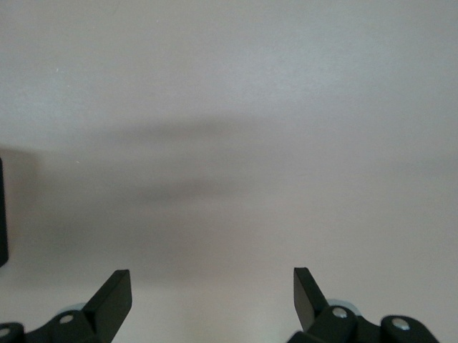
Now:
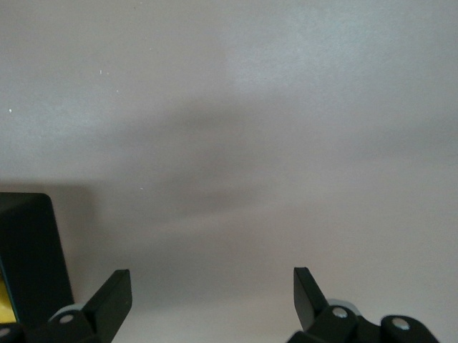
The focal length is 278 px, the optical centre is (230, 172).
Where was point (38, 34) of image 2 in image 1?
[11, 33]
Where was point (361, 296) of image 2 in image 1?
[237, 268]
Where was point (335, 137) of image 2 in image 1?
[222, 143]
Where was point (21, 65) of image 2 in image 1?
out of view
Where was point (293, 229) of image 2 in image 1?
[189, 208]
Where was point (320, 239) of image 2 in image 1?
[209, 218]
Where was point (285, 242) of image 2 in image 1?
[183, 218]
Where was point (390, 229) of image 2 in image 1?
[258, 216]
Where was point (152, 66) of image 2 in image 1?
[96, 72]
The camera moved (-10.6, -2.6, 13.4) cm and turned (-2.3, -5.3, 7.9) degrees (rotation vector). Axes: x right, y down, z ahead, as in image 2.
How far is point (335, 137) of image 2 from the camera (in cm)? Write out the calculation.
Match in image 1: (222, 143)
Lens distortion: small
Corrected for the turn = (222, 143) rotated by (2.3, 5.3, -7.9) degrees = (243, 131)
Parallax in x = 243 − 335 = -92 px
Pixels from centre = 243 − 230 = 13 px
Depth = (focal length × move right − pixels from centre × move ahead) ÷ parallax = (278 × (-10.6) − 13 × 13.4) ÷ (-92) = (-2946.8 − 174.2) ÷ (-92) = -3121 ÷ (-92) = 33.9 cm
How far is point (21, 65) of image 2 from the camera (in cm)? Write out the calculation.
Match in image 1: out of view, so can't triangulate
Depth ≈ 34.7 cm
